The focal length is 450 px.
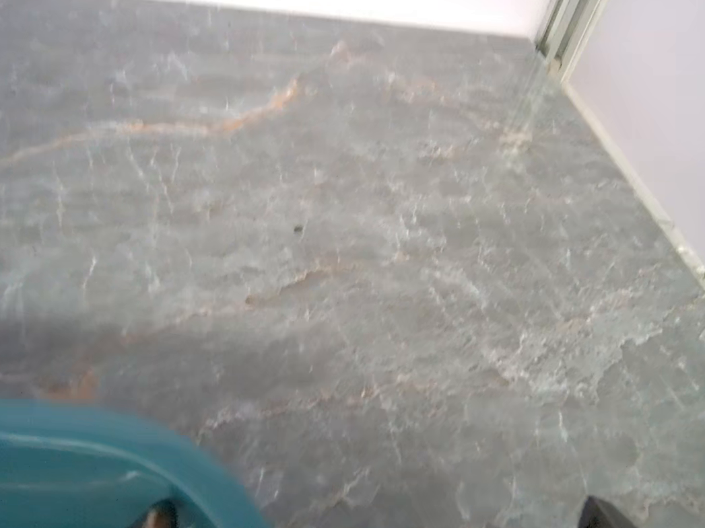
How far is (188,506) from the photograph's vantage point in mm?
111

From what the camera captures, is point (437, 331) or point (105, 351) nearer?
point (105, 351)

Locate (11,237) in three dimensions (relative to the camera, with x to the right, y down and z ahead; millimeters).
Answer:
(-149, -10, 208)

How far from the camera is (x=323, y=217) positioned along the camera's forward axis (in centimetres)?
24.0

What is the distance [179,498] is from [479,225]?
0.20 metres

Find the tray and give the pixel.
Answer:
(77, 432)

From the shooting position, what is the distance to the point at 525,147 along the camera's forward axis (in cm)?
30.9

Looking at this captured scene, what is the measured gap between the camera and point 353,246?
0.756 feet

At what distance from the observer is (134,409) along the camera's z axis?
0.17m

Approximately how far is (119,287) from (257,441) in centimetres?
8.9

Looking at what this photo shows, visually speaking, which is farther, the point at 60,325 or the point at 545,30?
the point at 545,30

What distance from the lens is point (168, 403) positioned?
0.17 m

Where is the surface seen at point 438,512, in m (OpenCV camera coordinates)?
(0.031, 0.082, 0.158)

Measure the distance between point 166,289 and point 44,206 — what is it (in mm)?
76

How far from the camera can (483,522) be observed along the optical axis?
0.515 ft

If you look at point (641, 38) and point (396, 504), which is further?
point (641, 38)

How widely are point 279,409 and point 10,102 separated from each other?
0.753 feet

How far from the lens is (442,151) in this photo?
11.43 inches
